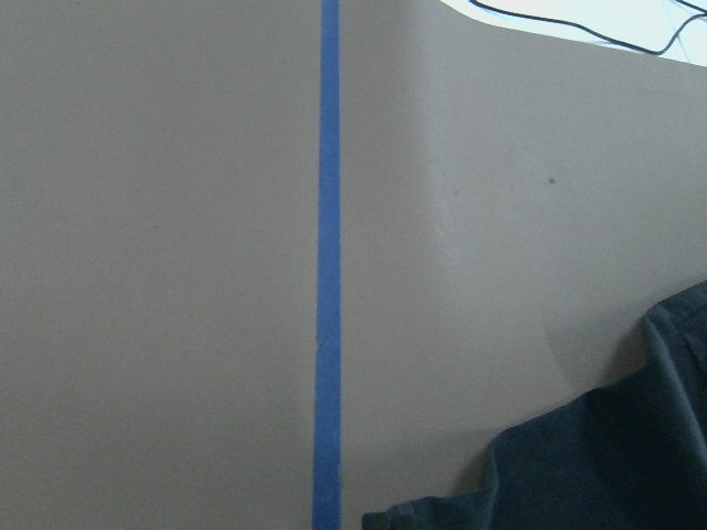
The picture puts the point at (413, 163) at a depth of 26.3cm.
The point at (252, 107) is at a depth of 25.6cm.
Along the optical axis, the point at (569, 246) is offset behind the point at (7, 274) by 6.7cm.
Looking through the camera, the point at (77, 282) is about 19.8cm away.
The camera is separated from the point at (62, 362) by 18.5cm.
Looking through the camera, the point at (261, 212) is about 23.0cm away.
